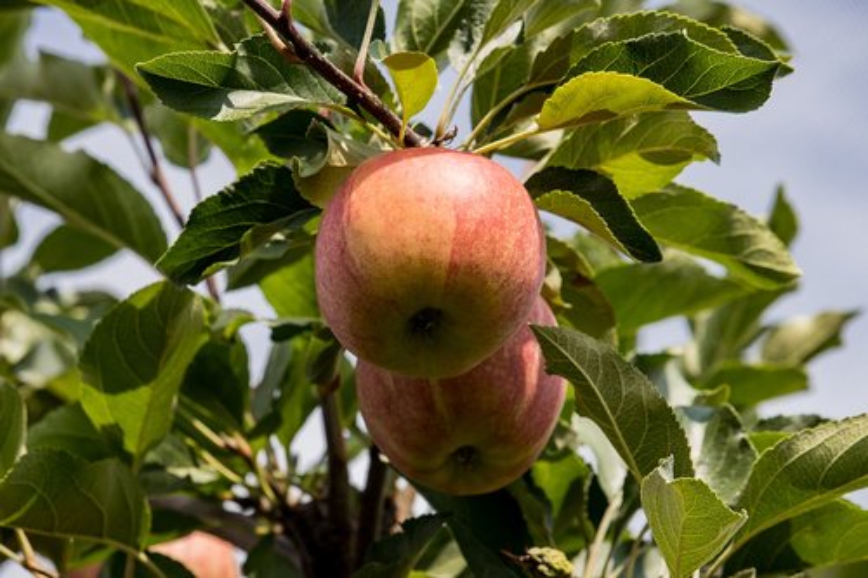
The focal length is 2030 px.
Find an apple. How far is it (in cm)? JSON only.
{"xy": [427, 261], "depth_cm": 62.6}
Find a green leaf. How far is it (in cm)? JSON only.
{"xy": [688, 70], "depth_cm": 65.3}
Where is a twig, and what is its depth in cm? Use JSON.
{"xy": [157, 165], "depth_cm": 104.3}
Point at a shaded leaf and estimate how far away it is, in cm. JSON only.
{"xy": [236, 82], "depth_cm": 65.6}
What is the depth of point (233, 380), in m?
0.88
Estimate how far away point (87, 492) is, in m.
0.78
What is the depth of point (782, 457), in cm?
70.2
